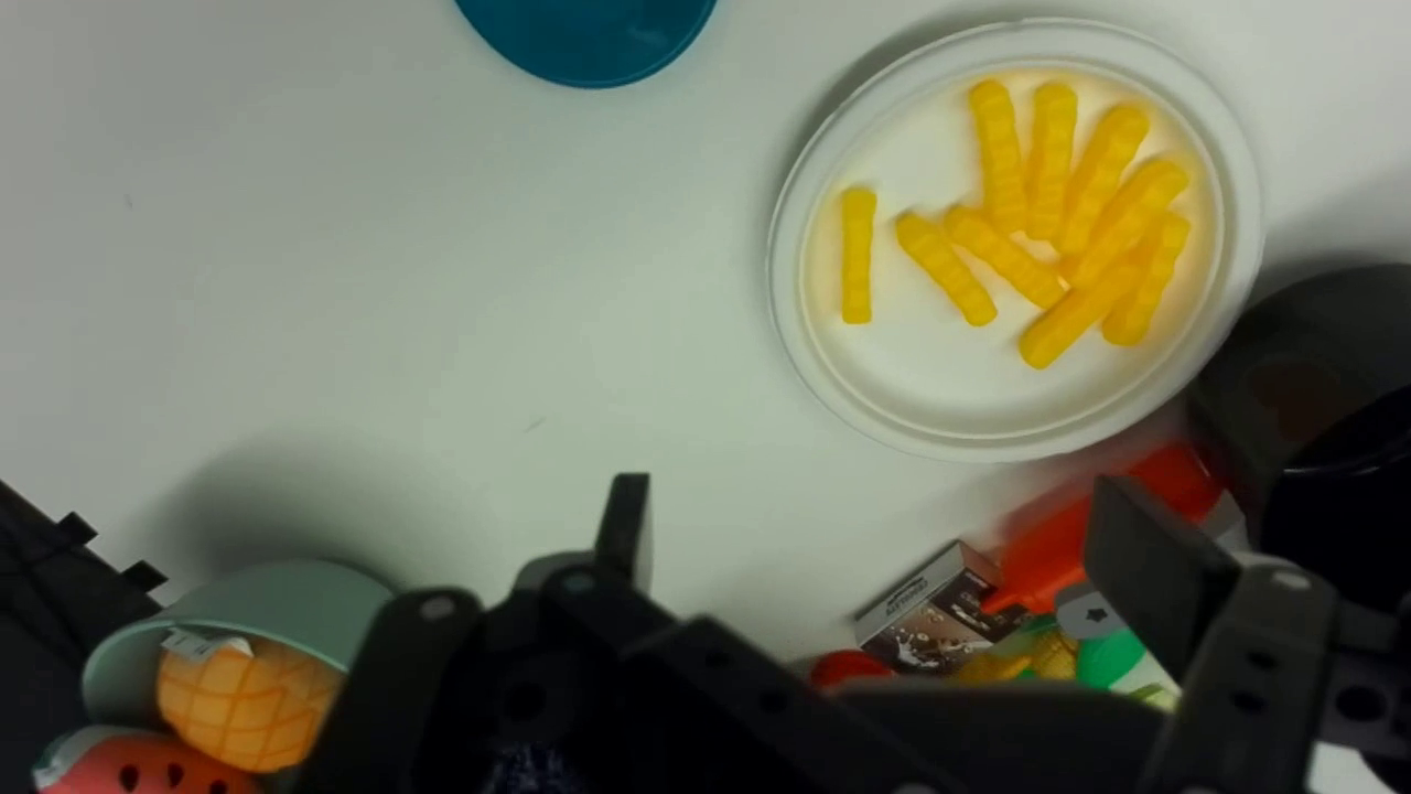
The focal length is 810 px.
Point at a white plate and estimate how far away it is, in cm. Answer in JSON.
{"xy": [923, 378], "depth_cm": 35.9}
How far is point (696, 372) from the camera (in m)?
0.365
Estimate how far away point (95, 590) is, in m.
0.440
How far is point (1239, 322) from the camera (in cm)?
31.5
